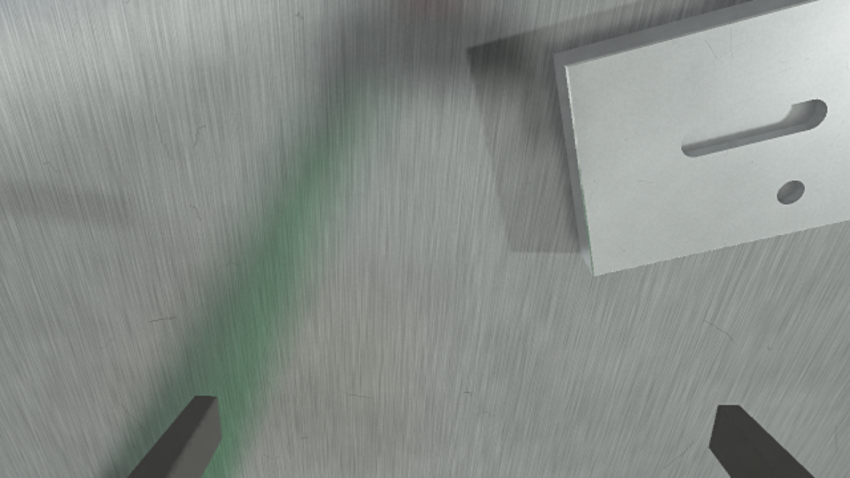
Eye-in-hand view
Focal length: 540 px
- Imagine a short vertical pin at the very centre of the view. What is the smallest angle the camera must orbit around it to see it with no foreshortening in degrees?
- 60 degrees
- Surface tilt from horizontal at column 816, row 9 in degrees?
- 0 degrees
